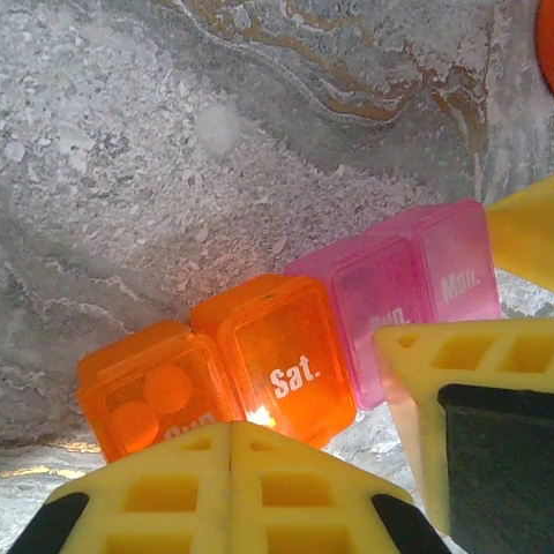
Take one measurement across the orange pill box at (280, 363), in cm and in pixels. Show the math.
Physical span ≈ 2.7 cm
Endpoints: (235, 390), (335, 331)
Span in pixels = √((335 − 235)² + (390 − 331)²) = 116 px
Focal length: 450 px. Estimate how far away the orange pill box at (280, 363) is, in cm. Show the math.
Distance from the camera = focal length × physical span / span in pixels = 450 × 2.7 / 116 = 10.5 cm
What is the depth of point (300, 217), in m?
0.126
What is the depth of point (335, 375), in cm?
10.6
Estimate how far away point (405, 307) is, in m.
0.114
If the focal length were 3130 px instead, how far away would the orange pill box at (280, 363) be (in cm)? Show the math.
Distance from the camera = focal length × physical span / span in pixels = 3130 × 2.7 / 116 = 72.9 cm
